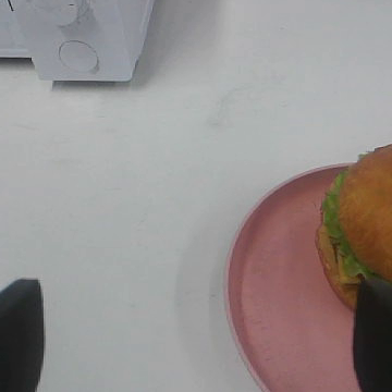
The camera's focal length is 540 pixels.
- Estimate the distance between the camera and the pink plate at column 282, row 294. (in meters) Roughly is fine. Just the number.
= 0.38
- camera to the surface at column 257, row 213 distance pls
(in meters) Roughly is fine. Just the number.
= 0.40
- Which sits further from the lens, the surface at column 129, row 285 or the surface at column 23, row 167?
= surface at column 23, row 167
- Next, the distance between the surface at column 374, row 163 and the surface at column 129, row 285. (in meters) Roughly is fine. Just the number.
= 0.19
- Tell me how far into the scene the surface at column 206, row 325 sits, measured from the camera. (in meters) Roughly is fine. Just the number.
= 0.38
